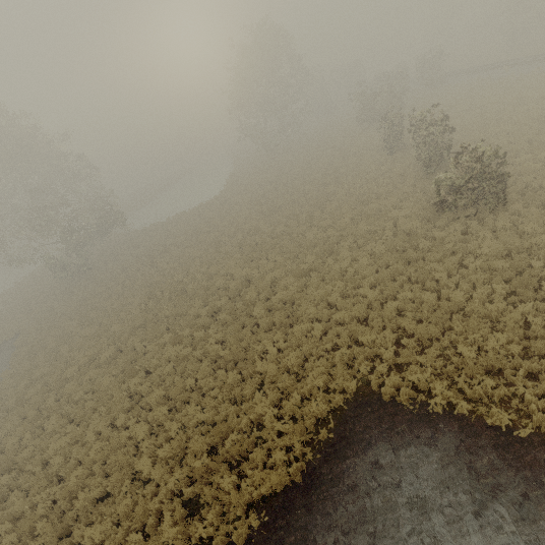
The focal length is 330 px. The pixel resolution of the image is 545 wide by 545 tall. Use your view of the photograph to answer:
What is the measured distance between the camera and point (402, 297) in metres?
12.2

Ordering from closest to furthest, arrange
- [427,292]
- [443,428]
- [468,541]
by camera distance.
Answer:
[468,541] → [443,428] → [427,292]

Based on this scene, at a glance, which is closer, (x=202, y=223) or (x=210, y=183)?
(x=202, y=223)

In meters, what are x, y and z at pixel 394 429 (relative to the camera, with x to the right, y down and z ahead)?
(3.36, 4.34, 8.64)

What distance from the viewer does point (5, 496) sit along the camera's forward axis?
13.1 metres

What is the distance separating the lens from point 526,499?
632cm

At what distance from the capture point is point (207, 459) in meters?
9.79

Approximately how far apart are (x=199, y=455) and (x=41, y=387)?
1480 cm

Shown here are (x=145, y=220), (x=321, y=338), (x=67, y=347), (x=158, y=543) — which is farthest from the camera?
(x=145, y=220)

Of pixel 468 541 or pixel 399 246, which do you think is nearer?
pixel 468 541

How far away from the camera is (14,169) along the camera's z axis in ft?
103

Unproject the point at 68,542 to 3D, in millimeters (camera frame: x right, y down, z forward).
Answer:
(-6237, 8296, 9937)

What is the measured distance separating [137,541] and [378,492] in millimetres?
6713

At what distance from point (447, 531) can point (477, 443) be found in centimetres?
208

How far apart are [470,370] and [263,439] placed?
21.2 feet

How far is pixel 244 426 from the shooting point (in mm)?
10665

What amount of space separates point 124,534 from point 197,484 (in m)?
2.54

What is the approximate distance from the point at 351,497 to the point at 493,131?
2370 cm

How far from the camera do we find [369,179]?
2324 centimetres

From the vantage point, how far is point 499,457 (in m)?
7.08

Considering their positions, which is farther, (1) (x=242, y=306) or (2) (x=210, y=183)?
(2) (x=210, y=183)
